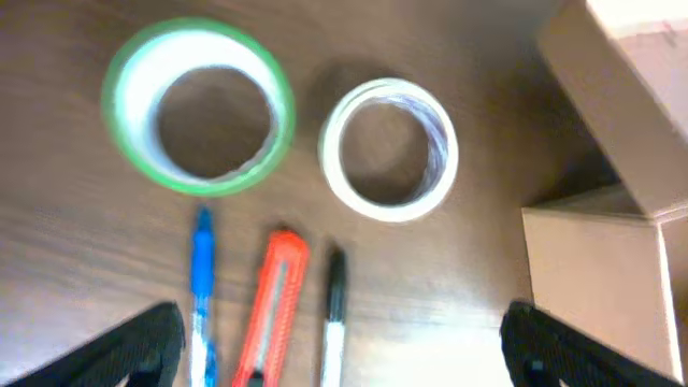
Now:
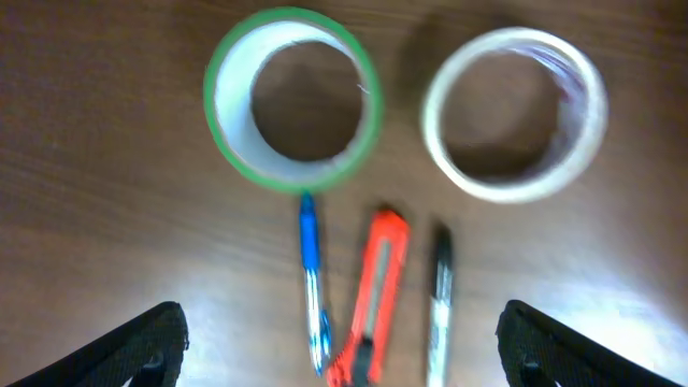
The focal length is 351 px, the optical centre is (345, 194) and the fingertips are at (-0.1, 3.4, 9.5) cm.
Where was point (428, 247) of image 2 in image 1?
[323, 268]
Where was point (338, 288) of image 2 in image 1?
[228, 317]
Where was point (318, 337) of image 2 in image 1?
[202, 375]
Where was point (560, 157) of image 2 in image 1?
[430, 185]
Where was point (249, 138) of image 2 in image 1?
[151, 142]
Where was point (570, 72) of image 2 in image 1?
[435, 122]
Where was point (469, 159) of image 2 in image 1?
[361, 183]
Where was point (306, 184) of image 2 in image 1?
[210, 187]
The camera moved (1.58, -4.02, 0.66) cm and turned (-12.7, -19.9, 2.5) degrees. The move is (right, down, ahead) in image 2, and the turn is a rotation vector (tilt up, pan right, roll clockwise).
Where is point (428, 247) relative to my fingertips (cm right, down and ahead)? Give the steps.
Same point in image 1: (323, 268)
Lens distortion: small
With the camera's turn undone = (323, 268) rotated by (12.7, 19.9, -2.5) degrees = (449, 188)
Disparity in y = 188 - 247 = -59 px
Pixels from centre = 188 - 194 = -6 px
Depth = (focal length * move down - pixels from centre * move ahead) / disparity = (351 * (-4.02) - (-6) * 0.66) / (-59) = (-1411.02 - (-3.96)) / (-59) = -1407.06 / (-59) = 23.8 cm
Right of the camera = (x - centre x) * depth / focal length = (428 - 345) * 23.8 / 351 = 5.6 cm
Down from the camera = (y - centre y) * depth / focal length = (247 - 194) * 23.8 / 351 = 3.6 cm
Offset = (right, down, depth) - fingertips = (5.6, 3.6, 23.8) - (-0.1, 3.4, 9.5) = (5.7, 0.2, 14.3) cm
Between the fingers? no
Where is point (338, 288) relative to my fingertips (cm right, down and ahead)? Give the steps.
Same point in image 1: (228, 317)
Lens distortion: small
With the camera's turn undone = (228, 317) rotated by (12.7, 19.9, -2.5) degrees = (360, 232)
Disparity in y = 232 - 288 = -56 px
Pixels from centre = 232 - 194 = 38 px
Depth = (focal length * move down - pixels from centre * move ahead) / disparity = (351 * (-4.02) - 38 * 0.66) / (-56) = (-1411.02 - 25.08) / (-56) = -1436.1 / (-56) = 25.6 cm
Right of the camera = (x - centre x) * depth / focal length = (338 - 345) * 25.6 / 351 = -0.5 cm
Down from the camera = (y - centre y) * depth / focal length = (288 - 194) * 25.6 / 351 = 6.9 cm
Offset = (right, down, depth) - fingertips = (-0.5, 6.9, 25.6) - (-0.1, 3.4, 9.5) = (-0.4, 3.5, 16.1) cm
Between the fingers? no
